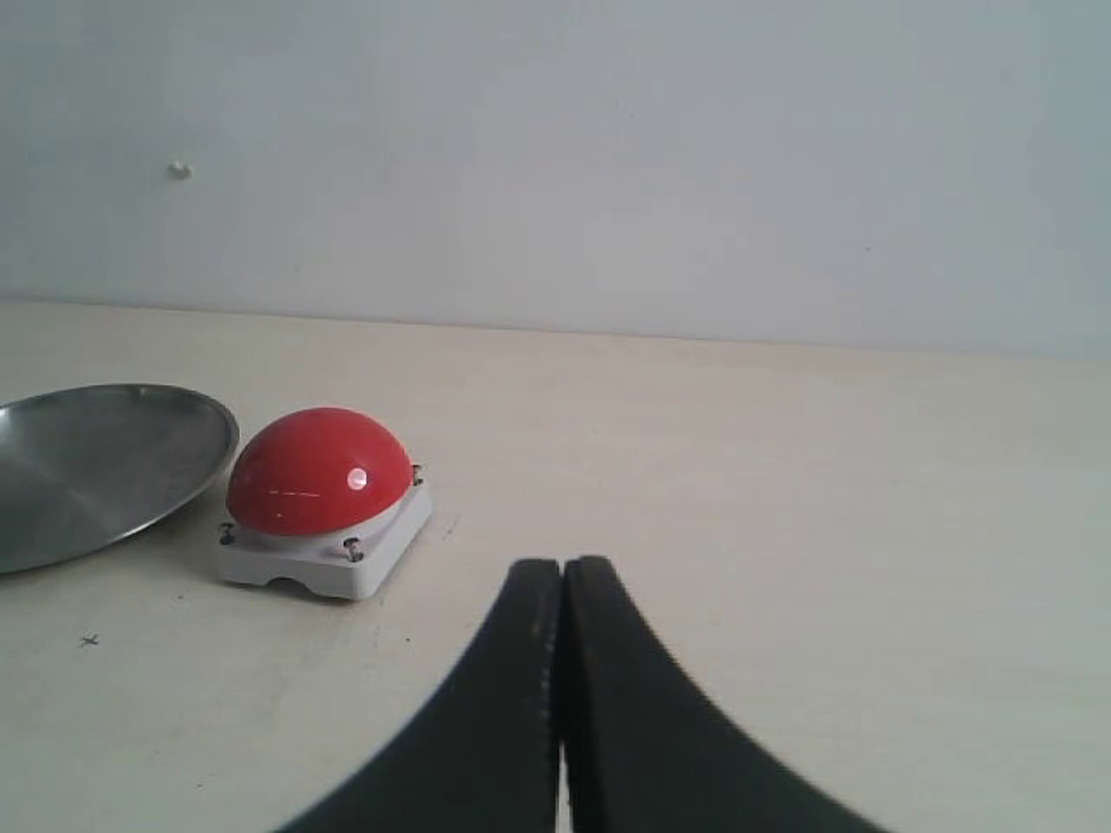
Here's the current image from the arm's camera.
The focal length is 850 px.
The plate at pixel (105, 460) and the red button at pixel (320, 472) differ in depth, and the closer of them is the red button.
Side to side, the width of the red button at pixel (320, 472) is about 10.2 cm.
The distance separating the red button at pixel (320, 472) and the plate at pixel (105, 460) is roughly 21.3 cm.
